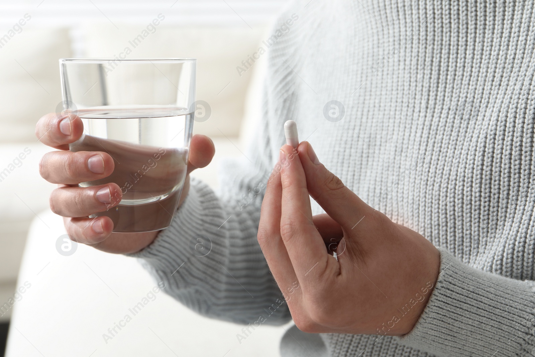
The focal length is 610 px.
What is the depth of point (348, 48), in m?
0.559
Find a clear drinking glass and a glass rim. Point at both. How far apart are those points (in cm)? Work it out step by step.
Clear drinking glass: at (135, 130), depth ≈ 37.4 cm
Glass rim: at (129, 60), depth ≈ 36.5 cm
Gap in the image plane ≈ 4.1 cm
Depth gap = 37.4 − 36.5 = 0.9 cm
Total distance = √(gap in the image plane² + depth gap²) = √(4.1² + 0.9²) = 4.2 cm
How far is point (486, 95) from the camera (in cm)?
46.8
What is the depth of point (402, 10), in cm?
51.0
